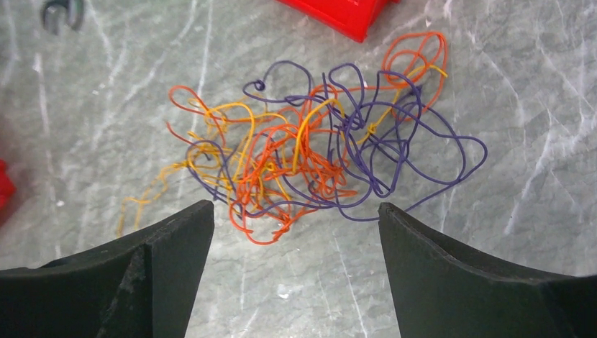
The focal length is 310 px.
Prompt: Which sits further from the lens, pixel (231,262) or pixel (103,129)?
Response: pixel (103,129)

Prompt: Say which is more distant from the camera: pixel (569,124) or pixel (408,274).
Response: pixel (569,124)

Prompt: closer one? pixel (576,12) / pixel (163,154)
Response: pixel (576,12)

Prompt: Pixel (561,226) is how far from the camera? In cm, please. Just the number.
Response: 21.5

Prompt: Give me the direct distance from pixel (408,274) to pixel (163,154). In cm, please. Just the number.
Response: 26.6

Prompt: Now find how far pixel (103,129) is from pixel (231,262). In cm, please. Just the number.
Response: 19.5

